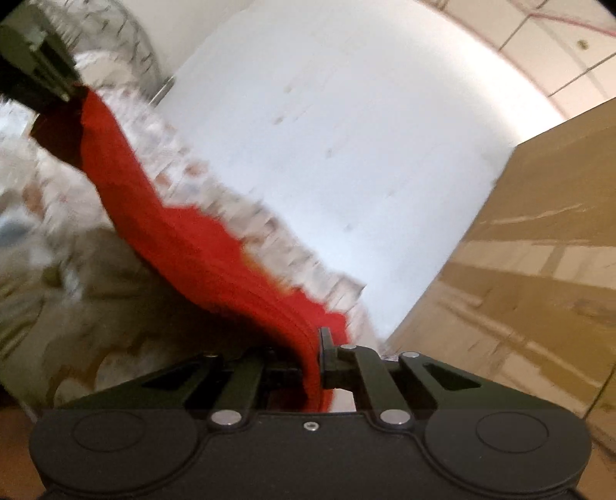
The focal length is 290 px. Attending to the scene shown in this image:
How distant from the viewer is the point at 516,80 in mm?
1584

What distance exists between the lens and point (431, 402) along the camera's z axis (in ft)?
0.204

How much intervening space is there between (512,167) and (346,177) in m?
1.142

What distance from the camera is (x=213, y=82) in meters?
1.650

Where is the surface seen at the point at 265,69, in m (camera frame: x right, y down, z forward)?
(-0.323, -1.353, 1.635)

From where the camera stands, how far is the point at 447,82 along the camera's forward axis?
5.248ft

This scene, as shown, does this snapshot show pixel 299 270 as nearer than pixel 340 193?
Yes

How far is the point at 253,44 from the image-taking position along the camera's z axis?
5.325 feet

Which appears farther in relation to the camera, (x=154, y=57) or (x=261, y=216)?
(x=154, y=57)

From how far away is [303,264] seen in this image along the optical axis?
84.5cm

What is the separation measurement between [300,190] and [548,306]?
4.644ft

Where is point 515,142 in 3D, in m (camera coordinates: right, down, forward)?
(1.521, -0.915, 1.606)

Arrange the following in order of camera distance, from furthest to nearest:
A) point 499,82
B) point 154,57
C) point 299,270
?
point 499,82, point 154,57, point 299,270

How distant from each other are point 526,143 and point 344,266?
1556 millimetres

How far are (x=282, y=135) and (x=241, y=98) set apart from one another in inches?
16.23

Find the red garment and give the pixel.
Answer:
(192, 238)

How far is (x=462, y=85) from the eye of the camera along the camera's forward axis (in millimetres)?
1597

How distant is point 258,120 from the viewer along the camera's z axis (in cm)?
166.1
